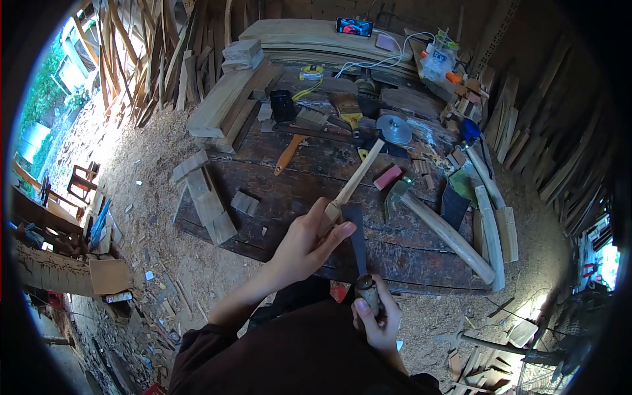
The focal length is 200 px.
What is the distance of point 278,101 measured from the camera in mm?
468

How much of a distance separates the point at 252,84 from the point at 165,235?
132.6 centimetres

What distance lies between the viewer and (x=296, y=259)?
0.783 feet

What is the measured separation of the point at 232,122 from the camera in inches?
15.88

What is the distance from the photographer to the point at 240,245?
35.5 centimetres

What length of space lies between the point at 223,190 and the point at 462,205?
1.757 feet

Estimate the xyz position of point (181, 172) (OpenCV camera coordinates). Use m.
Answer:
(-0.272, -0.055, 0.329)

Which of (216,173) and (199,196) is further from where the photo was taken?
(216,173)

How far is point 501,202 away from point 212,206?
2.315 ft

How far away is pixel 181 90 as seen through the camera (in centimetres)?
141.9

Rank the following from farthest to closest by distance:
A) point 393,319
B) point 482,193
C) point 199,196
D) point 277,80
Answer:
point 277,80
point 482,193
point 199,196
point 393,319

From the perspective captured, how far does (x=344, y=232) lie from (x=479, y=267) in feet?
1.07

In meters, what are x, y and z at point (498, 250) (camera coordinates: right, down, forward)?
(0.414, 0.114, 0.316)

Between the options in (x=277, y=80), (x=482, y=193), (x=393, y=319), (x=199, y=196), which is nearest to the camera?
(x=393, y=319)

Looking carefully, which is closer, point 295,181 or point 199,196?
point 199,196

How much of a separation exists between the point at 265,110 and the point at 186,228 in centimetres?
33.4

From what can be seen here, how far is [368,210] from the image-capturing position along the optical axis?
39.0cm

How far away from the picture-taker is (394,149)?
42.1cm

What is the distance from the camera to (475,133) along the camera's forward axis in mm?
413

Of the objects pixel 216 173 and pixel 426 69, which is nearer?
pixel 216 173

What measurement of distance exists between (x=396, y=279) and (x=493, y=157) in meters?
2.19

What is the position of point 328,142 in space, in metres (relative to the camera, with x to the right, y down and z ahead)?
(0.021, -0.130, 0.437)

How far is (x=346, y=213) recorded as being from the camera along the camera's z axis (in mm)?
243
